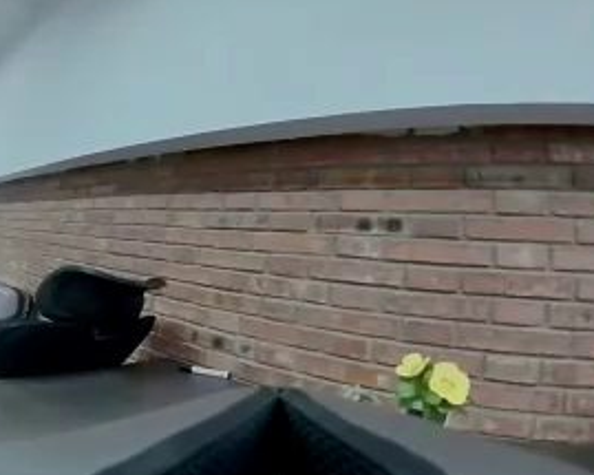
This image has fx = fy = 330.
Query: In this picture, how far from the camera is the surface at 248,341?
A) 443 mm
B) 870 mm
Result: B
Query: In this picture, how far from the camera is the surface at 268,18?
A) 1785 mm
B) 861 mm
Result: B
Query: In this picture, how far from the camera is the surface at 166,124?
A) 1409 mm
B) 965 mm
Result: B
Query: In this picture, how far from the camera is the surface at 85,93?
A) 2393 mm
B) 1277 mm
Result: B
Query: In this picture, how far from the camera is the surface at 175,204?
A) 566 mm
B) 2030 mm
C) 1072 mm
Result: C
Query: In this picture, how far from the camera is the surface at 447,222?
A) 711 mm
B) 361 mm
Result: A
